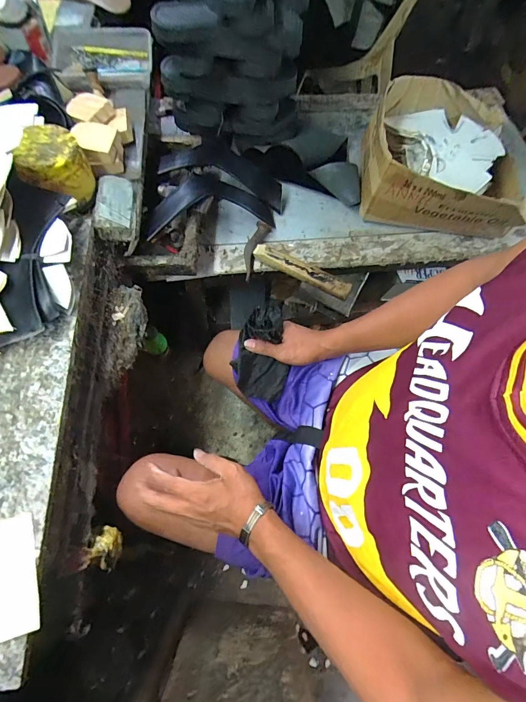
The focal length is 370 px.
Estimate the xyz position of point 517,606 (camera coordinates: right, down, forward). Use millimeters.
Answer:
(128, 129, 185)

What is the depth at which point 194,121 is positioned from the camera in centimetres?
75.3

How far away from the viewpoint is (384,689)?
0.312 m

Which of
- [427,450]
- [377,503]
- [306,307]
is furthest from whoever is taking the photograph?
[306,307]

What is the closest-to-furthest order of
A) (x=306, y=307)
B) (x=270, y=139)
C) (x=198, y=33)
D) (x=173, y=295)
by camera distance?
(x=198, y=33)
(x=270, y=139)
(x=173, y=295)
(x=306, y=307)

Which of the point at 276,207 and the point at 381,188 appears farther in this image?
the point at 276,207

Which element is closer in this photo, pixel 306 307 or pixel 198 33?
pixel 198 33

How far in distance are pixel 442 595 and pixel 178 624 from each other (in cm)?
90.2

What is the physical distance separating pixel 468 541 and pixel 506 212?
68.5 centimetres

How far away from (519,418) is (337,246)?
640mm

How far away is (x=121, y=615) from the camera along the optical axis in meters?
0.907

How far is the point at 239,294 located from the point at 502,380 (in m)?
0.826

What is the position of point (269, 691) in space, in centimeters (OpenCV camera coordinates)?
(1.1, 58.0, 62.3)

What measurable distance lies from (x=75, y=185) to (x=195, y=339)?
1.966ft

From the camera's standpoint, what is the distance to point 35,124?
0.538 meters

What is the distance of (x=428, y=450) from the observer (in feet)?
0.912

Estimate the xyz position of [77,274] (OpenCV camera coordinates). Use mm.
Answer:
(-262, -107, 515)

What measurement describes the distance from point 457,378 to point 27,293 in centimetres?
48.1

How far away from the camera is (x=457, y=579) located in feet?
0.722

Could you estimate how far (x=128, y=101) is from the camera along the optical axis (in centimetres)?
68.9

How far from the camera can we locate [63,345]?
488 millimetres

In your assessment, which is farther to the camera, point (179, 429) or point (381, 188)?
point (179, 429)

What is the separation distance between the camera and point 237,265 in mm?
747
